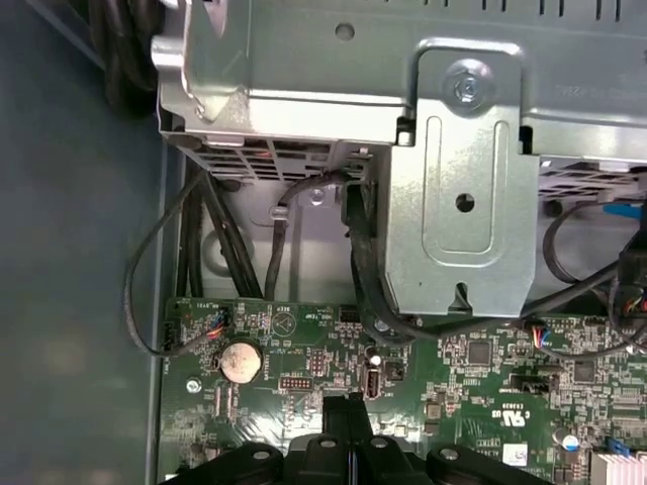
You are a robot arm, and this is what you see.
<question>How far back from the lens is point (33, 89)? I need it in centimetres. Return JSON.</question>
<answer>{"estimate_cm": 10.3}</answer>
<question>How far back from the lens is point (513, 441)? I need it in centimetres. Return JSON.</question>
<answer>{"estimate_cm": 20.9}</answer>
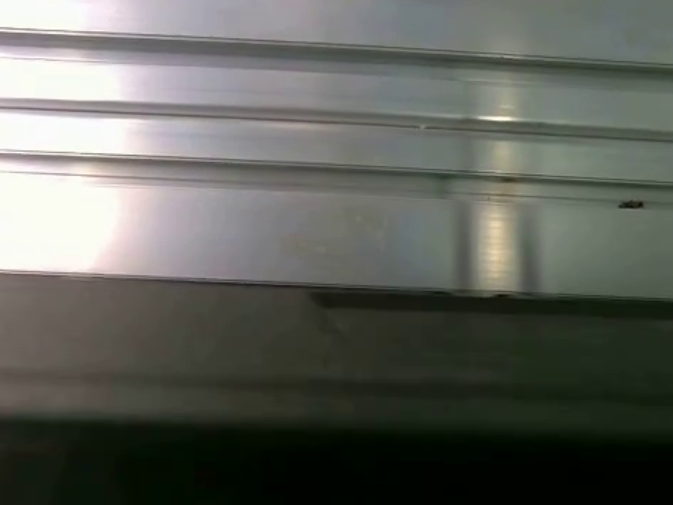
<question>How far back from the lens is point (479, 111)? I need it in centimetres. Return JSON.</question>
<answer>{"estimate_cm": 20.0}</answer>
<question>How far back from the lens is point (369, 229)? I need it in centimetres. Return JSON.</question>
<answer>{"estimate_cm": 20.1}</answer>
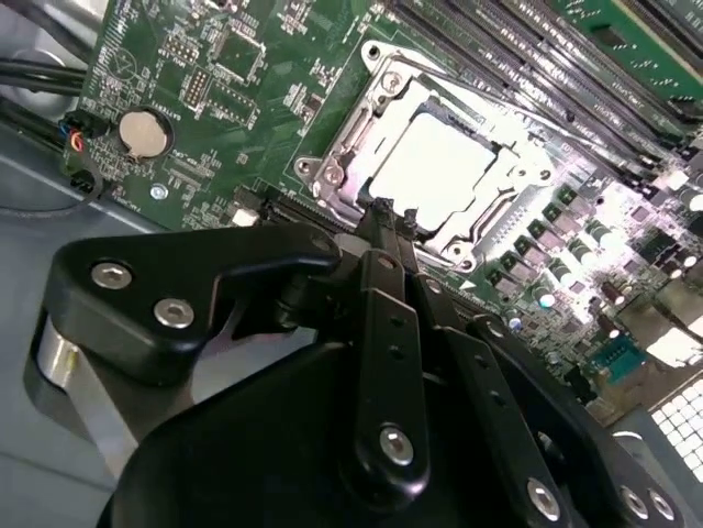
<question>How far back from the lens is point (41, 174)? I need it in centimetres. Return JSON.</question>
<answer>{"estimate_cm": 19.3}</answer>
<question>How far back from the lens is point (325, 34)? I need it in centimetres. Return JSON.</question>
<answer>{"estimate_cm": 17.1}</answer>
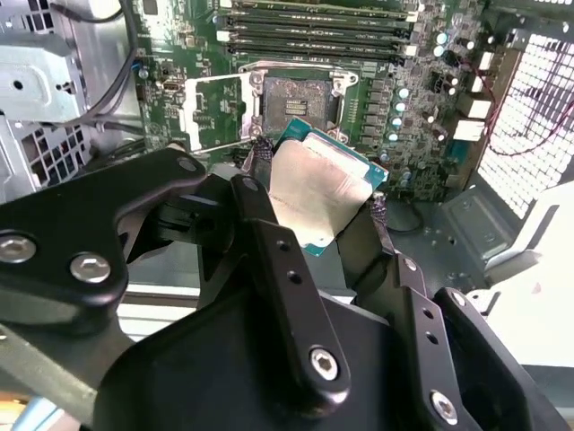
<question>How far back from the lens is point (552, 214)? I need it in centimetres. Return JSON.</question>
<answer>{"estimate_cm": 22.2}</answer>
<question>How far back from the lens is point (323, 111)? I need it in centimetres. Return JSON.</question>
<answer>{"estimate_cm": 32.1}</answer>
